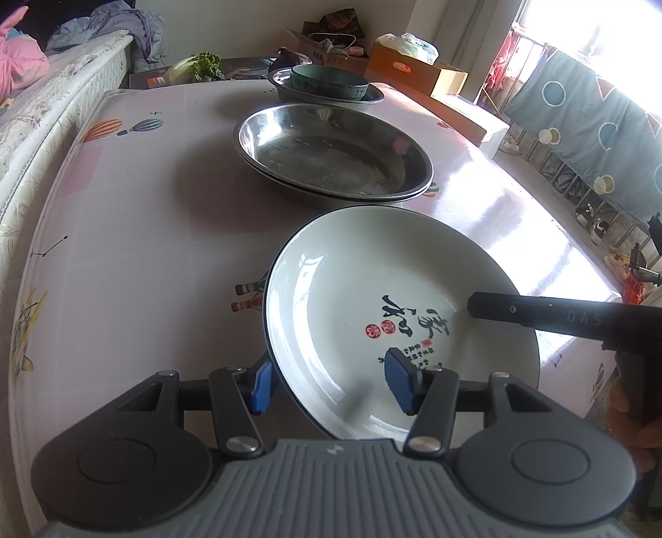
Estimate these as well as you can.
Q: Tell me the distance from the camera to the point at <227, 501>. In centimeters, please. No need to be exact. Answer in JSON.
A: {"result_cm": 4}
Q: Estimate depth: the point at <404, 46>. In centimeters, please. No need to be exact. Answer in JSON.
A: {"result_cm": 86}
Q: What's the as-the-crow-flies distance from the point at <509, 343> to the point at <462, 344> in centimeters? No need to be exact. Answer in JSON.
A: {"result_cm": 3}
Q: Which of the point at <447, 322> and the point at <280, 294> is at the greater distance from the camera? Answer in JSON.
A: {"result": "point at <447, 322>"}
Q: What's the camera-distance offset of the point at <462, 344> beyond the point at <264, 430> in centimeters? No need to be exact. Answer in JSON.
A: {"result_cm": 5}
